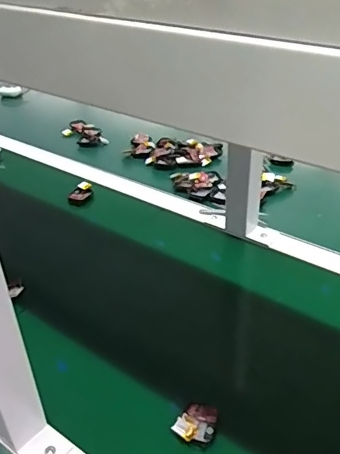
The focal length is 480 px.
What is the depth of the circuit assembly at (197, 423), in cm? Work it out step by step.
Edge pixels: (171, 426), (216, 426)
Real size ≈ 4.5 cm
Size in pixels = 216 - 171 = 45 px
Distance from the camera = focal length * real size / size in pixels = 480 * 4.5 / 45 = 48.0 cm
